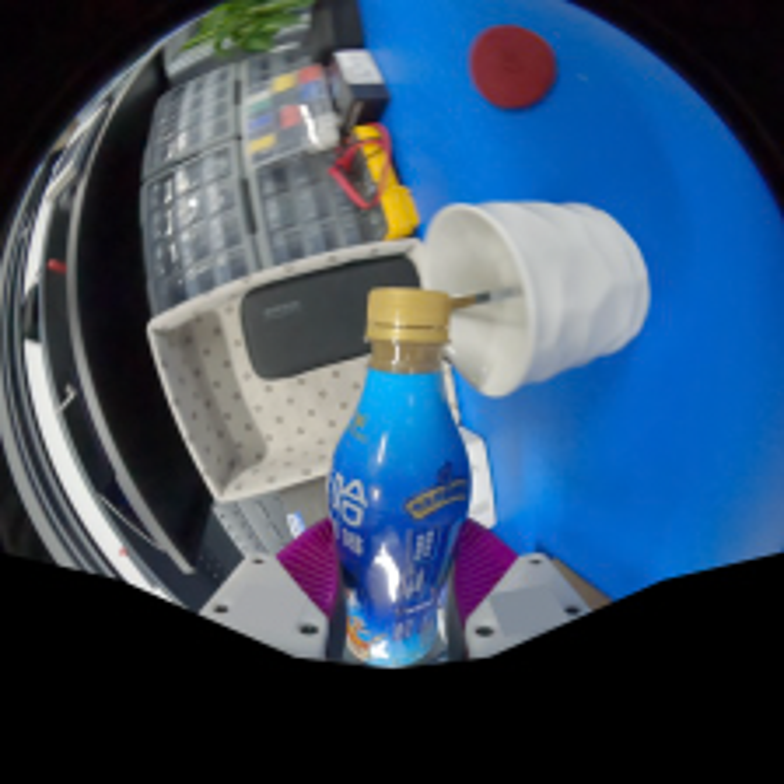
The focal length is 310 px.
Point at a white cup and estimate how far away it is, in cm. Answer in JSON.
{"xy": [582, 281], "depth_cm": 9.1}
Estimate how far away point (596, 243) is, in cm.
9.4
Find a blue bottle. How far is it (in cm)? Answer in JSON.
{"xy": [400, 470], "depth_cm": 8.6}
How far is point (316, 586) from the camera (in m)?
0.081
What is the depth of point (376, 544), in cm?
9.0
